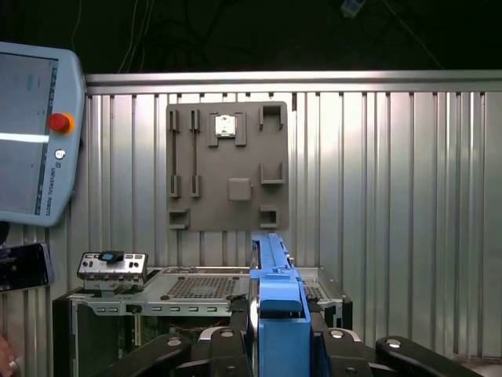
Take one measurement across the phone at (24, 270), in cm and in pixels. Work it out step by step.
True span ≈ 7.7 cm
Opposite edges: (22, 245), (27, 288)
Span in pixels = √((27 - 22)² + (288 - 245)²) = 43 px
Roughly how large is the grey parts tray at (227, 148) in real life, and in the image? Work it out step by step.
True span ≈ 21.4 cm
Opposite edges: (226, 103), (228, 230)
Span in pixels = √((228 - 226)² + (230 - 103)²) = 127 px
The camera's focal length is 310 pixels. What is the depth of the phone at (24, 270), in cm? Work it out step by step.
Distance from the camera = focal length · true span / span in pixels = 310 · 7.7 / 43 = 55.5 cm
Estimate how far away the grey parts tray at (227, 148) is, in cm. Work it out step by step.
Distance from the camera = focal length · true span / span in pixels = 310 · 21.4 / 127 = 52.2 cm
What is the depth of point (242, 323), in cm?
12.9
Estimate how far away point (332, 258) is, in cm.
53.2
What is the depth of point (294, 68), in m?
1.343
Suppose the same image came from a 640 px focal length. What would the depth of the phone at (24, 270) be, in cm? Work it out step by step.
Distance from the camera = focal length · true span / span in pixels = 640 · 7.7 / 43 = 114.6 cm
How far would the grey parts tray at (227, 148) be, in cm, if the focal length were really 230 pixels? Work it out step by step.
Distance from the camera = focal length · true span / span in pixels = 230 · 21.4 / 127 = 38.8 cm
